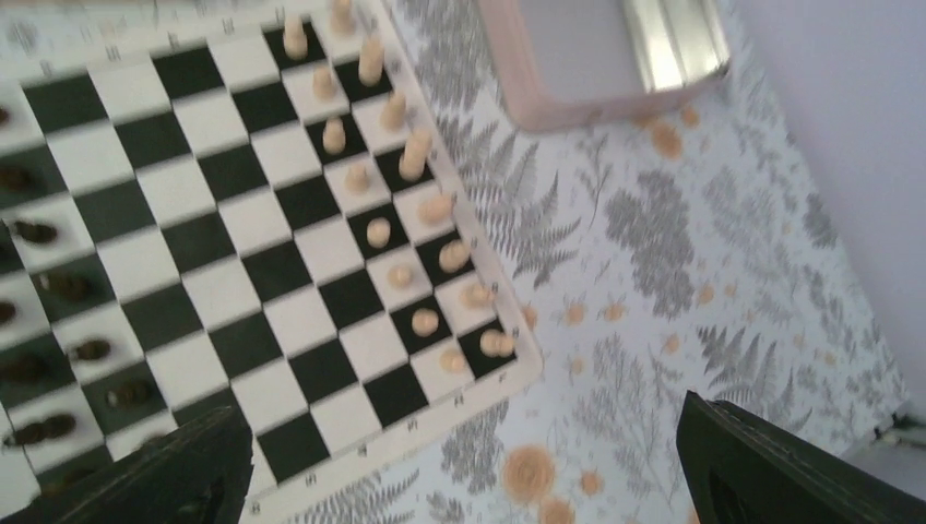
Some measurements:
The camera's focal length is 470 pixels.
Input: How far apart sideways are the gripper tips and the board near (x=162, y=131), and in what direction?
a: right: 21 centimetres
b: left: 21 centimetres
Output: b
Input: How far should the hand move laterally to line up with the dark pawn near (x=127, y=395)?
a: left: 21 centimetres
b: right: 21 centimetres
Output: a
Input: gripper pushed 6.3 centimetres where it points... still short of the dark pawn near (x=127, y=395)?
a: Yes
b: No
Output: a
Input: What's the camera depth reading for the board near (x=162, y=131)?
a: 31 centimetres
b: 88 centimetres
c: 52 centimetres
Output: a
